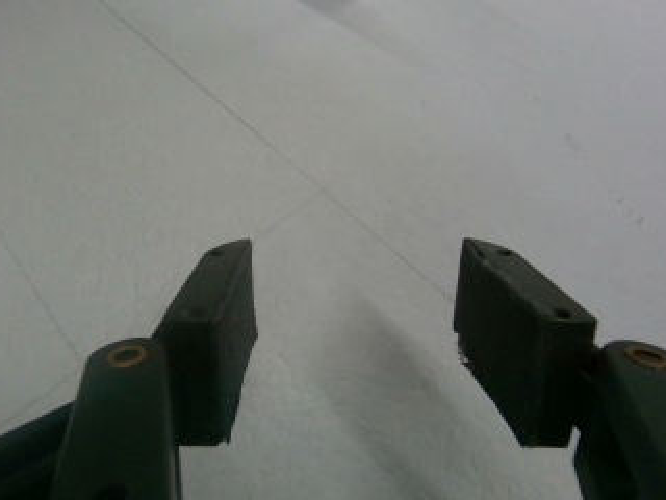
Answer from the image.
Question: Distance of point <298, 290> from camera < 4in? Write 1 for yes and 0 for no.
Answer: 0

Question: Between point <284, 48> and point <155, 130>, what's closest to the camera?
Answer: point <155, 130>

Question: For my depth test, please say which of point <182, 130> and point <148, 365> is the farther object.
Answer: point <182, 130>

